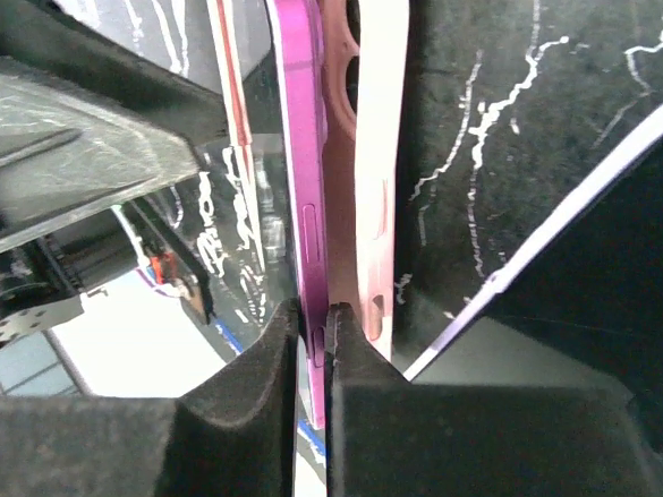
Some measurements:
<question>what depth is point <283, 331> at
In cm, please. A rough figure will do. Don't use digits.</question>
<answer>Eleven centimetres</answer>
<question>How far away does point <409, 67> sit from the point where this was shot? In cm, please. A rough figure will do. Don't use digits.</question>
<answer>Eleven centimetres</answer>
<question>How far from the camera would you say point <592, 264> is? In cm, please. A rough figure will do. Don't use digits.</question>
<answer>Nine centimetres</answer>
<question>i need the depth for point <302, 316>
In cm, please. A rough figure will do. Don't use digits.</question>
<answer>Thirteen centimetres</answer>
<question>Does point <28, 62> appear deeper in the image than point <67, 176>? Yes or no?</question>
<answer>Yes</answer>
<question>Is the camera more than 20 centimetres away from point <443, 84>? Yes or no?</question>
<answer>No</answer>
